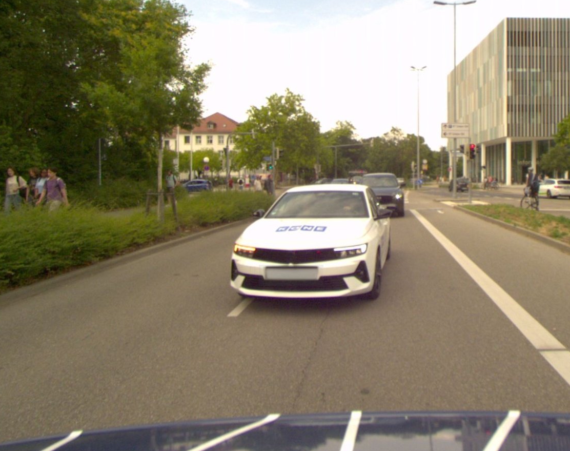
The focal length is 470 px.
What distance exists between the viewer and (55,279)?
7.98m

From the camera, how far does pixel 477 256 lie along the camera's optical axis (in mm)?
8850

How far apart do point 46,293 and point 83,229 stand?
57.5 inches

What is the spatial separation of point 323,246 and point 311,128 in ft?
170

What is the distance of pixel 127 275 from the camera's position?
884 centimetres

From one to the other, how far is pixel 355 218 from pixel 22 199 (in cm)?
1110

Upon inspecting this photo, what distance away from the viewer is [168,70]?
1194 cm

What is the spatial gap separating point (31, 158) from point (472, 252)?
1507cm

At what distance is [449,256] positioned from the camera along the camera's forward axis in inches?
354

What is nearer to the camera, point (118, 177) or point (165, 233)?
point (165, 233)

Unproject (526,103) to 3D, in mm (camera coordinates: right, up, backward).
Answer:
(40385, 19933, -70497)

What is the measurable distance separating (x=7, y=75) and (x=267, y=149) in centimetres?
3982

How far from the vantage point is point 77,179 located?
2093 cm

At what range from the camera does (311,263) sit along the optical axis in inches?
203

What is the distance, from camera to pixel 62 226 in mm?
8489

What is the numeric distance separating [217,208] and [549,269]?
10656mm

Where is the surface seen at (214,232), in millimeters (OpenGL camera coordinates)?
(-1855, -156, -13887)

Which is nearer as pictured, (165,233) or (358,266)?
(358,266)

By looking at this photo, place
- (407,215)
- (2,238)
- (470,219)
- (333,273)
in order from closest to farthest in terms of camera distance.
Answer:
(333,273) < (2,238) < (470,219) < (407,215)

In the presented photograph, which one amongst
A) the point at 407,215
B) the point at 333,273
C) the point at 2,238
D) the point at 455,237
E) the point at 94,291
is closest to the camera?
the point at 333,273

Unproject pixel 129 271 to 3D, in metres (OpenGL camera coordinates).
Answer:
(-2.72, -0.78, -9.26)

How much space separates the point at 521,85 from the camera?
70.3m

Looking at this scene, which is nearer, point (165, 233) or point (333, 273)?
point (333, 273)
